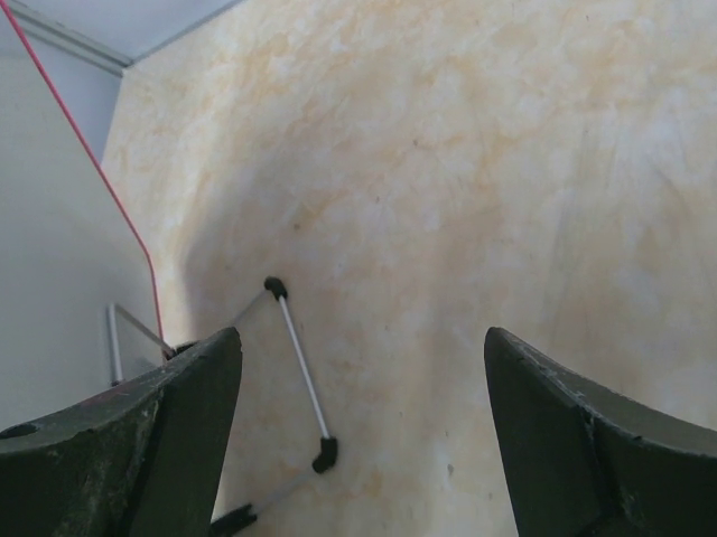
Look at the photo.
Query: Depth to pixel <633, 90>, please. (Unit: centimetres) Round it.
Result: around 23cm
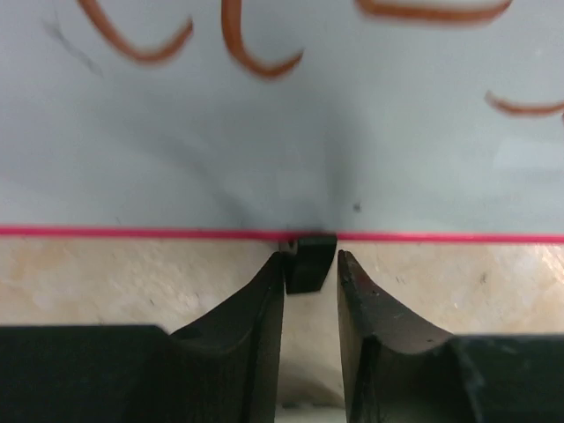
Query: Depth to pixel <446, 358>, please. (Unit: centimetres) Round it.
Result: around 4cm
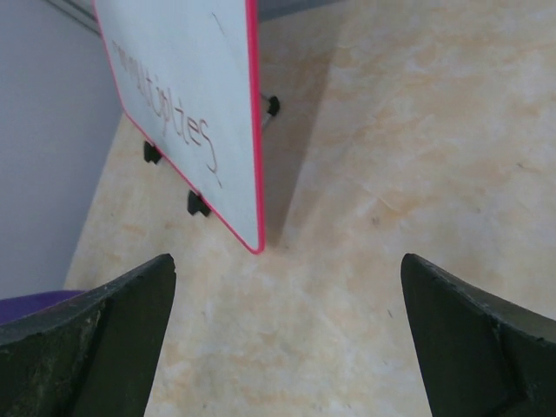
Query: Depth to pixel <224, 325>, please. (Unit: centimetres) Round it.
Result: around 42cm
